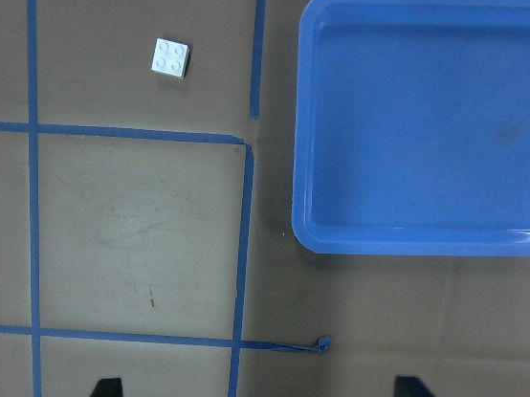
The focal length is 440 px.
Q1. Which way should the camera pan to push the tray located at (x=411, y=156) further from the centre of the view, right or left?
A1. left

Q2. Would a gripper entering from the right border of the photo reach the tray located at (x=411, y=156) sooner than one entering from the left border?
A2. yes

